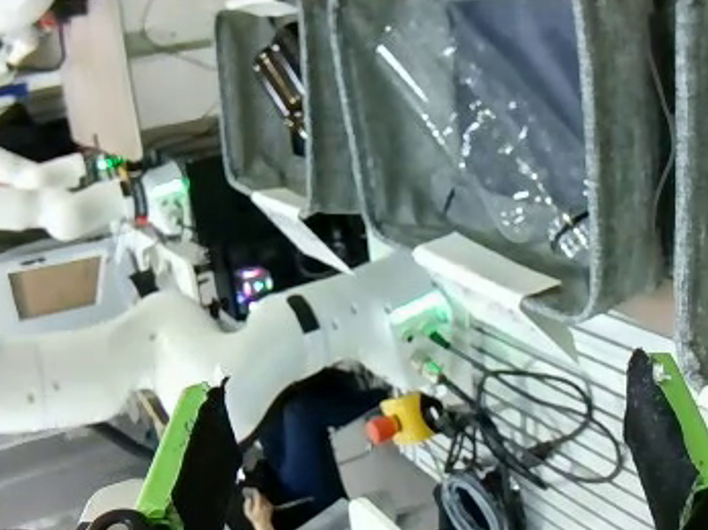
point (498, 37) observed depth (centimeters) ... 55
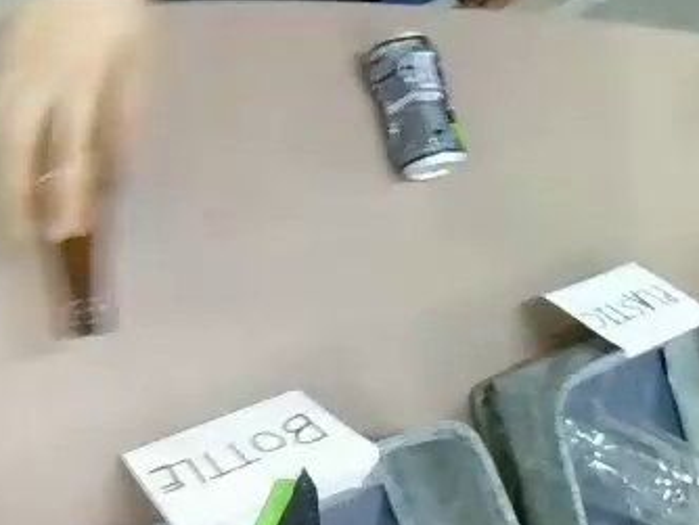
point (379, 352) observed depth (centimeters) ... 57
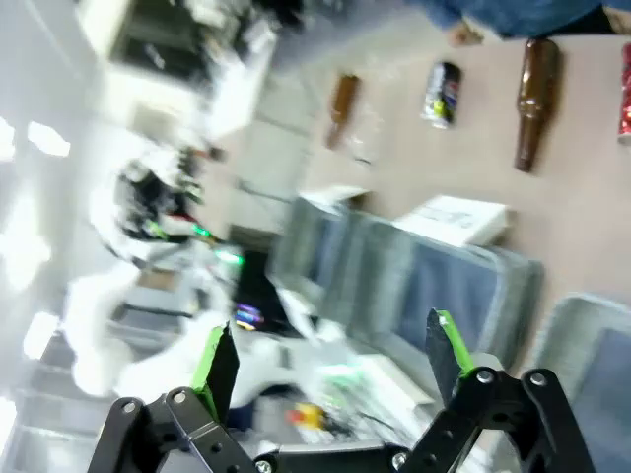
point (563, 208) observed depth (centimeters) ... 37
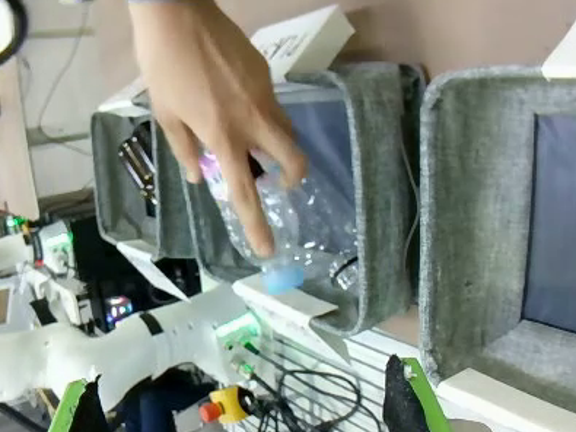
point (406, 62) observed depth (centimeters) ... 46
